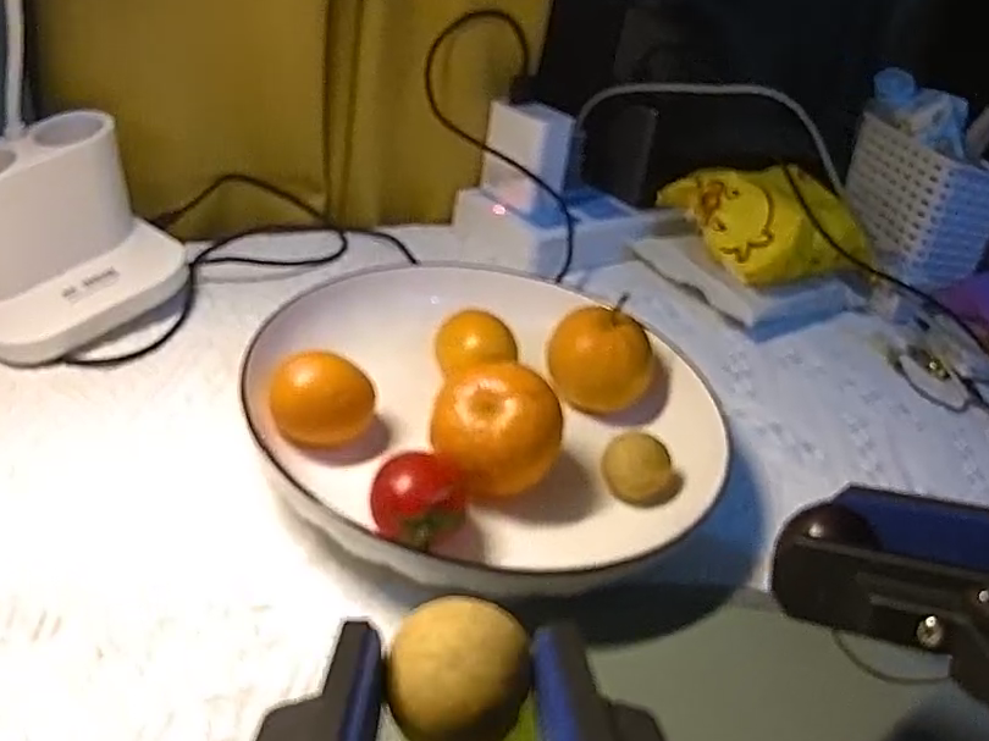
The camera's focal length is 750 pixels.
relative to the camera, is the red cherry tomato located at x=414, y=491 farther or closer than the white basket located at x=931, y=210? Answer: Closer.
Keeping the yellow bag located at x=753, y=226 where it is, which way must the white desk lamp located at x=55, y=259 be moved to reach it, right or left? Answer: Right.
With respect to the red cherry tomato located at x=414, y=491, where is the yellow bag located at x=753, y=226 in depth from the camera: closer or farther? Answer: Farther.
In the frame, which way do you look from the red cherry tomato located at x=414, y=491 to find the white basket located at x=931, y=210: down or up? Answer: Up.
Relative to the yellow bag located at x=753, y=226, tell me if the white basket located at x=931, y=210 is right or left in the image. Answer: Right.
Check this for me: is the red cherry tomato located at x=414, y=491 wider than 2 inches? Answer: No.
